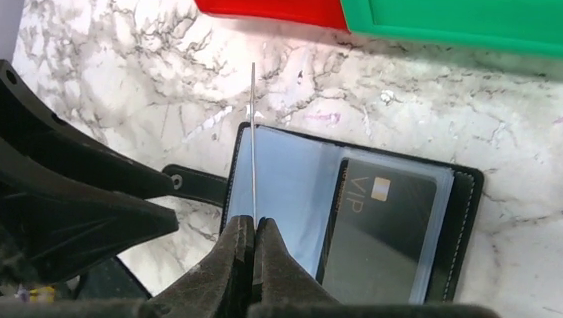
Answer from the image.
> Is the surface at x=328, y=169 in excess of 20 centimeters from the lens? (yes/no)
yes
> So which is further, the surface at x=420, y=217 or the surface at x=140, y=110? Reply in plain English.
The surface at x=140, y=110 is the more distant one.
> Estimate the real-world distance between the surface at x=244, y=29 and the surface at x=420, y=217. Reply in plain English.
~18.0 centimeters
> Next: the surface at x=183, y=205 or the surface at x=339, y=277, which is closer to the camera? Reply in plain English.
The surface at x=339, y=277, by the look of it.
